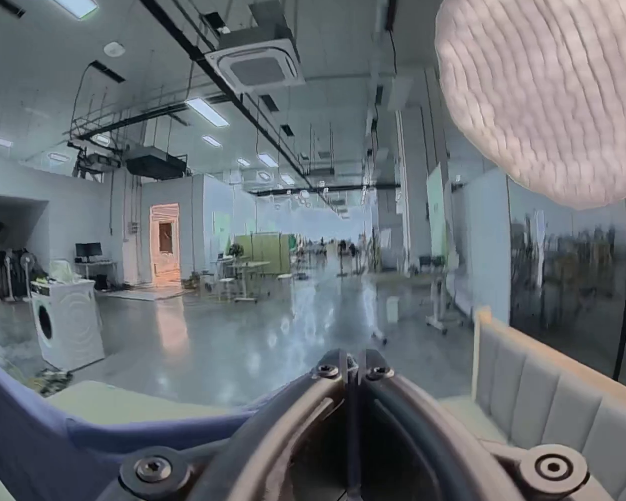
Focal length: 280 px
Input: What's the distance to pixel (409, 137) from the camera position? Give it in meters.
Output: About 5.87 meters.
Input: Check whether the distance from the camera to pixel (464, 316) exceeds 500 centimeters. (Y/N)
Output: N
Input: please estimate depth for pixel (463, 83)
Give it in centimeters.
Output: I'd estimate 76 centimeters.
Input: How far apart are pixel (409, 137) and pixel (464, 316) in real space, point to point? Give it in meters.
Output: Around 4.25 meters, point to point.
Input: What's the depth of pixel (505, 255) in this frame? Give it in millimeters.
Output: Looks like 2284 millimeters.
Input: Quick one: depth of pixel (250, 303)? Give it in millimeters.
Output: It's roughly 5678 millimeters from the lens.
